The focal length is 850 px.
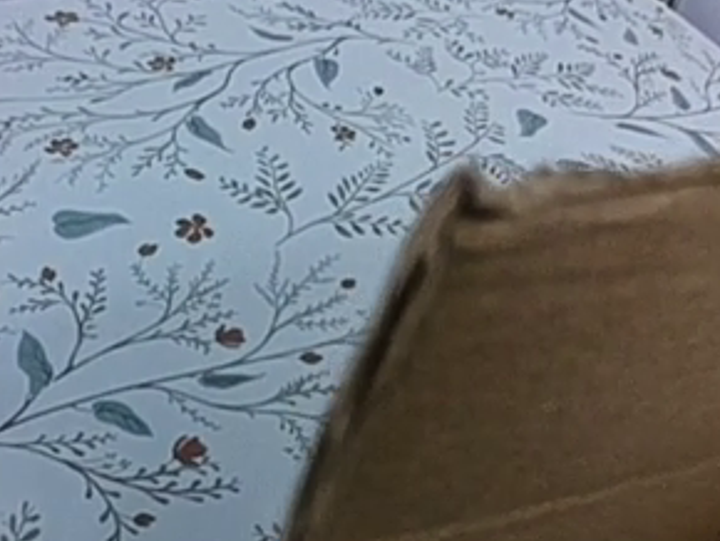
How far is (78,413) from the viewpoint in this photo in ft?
0.904

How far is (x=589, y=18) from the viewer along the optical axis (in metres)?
0.612

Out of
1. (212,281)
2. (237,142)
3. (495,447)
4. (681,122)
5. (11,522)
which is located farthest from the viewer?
(681,122)

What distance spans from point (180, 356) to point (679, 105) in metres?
0.397

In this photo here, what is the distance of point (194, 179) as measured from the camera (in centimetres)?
37.4

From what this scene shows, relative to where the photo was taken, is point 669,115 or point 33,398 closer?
point 33,398

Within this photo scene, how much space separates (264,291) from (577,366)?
277 millimetres

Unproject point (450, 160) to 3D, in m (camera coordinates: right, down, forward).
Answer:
(0.046, -0.056, 0.428)

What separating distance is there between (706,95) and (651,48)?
0.202 feet

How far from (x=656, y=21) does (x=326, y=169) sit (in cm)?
39.0

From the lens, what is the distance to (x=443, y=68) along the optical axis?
1.632 ft

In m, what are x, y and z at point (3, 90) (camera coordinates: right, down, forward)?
(-0.178, -0.094, 0.397)

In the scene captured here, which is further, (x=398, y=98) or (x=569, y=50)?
(x=569, y=50)

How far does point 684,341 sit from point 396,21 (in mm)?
493

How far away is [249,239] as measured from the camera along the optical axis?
13.91 inches

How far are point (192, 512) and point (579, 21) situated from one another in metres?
0.485

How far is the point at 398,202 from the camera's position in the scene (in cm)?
39.3

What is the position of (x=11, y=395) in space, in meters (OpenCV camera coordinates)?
(-0.121, 0.042, 0.273)

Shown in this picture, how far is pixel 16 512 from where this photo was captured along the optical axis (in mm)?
243

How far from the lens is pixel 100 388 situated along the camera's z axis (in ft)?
0.934

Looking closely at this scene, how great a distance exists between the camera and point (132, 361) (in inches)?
11.63

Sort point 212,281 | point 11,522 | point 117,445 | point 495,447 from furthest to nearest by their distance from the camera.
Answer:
point 212,281
point 117,445
point 11,522
point 495,447

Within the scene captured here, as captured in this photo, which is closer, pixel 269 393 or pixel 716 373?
pixel 716 373
